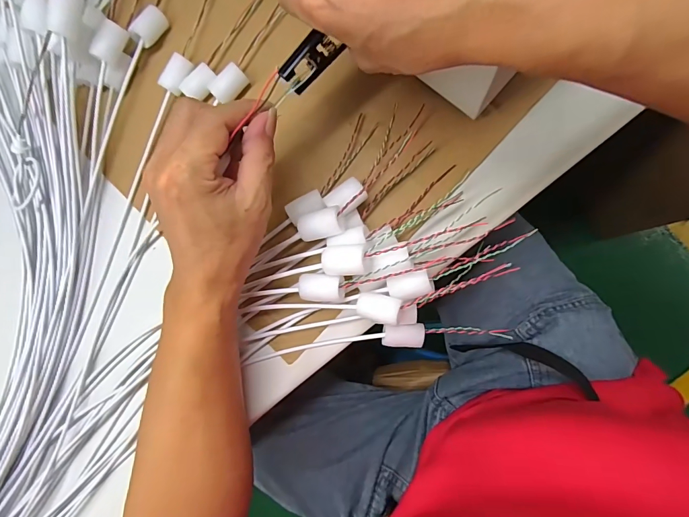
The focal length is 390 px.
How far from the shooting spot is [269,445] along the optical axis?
0.466 metres

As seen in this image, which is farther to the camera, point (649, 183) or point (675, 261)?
point (675, 261)

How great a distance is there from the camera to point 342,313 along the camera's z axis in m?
0.337

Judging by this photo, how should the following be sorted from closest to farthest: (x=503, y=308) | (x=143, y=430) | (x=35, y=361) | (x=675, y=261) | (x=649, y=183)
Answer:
(x=143, y=430) < (x=35, y=361) < (x=503, y=308) < (x=649, y=183) < (x=675, y=261)

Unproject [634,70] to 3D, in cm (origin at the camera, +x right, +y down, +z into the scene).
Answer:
(11.6, -7.5, 15.5)

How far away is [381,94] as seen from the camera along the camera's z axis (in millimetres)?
335

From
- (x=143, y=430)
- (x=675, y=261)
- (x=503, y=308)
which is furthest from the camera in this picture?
(x=675, y=261)

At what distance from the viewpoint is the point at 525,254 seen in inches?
17.69

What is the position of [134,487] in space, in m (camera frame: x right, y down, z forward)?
(-0.155, 0.170, 0.287)

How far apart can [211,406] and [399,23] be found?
26.9 cm

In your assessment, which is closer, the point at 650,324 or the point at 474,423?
the point at 474,423

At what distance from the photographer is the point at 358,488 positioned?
1.501ft

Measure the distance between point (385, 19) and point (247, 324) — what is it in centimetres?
25.7

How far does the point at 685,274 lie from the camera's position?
96.7cm

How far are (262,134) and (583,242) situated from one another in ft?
3.359

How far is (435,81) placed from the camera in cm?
32.1

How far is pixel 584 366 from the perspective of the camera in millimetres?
410

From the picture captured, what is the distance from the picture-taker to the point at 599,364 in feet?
1.343

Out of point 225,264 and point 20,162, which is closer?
point 225,264

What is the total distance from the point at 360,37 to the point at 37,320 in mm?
374

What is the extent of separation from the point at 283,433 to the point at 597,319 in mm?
382

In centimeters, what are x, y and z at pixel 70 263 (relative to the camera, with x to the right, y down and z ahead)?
(-25.9, 0.5, 36.6)

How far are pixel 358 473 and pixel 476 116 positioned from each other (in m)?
0.409
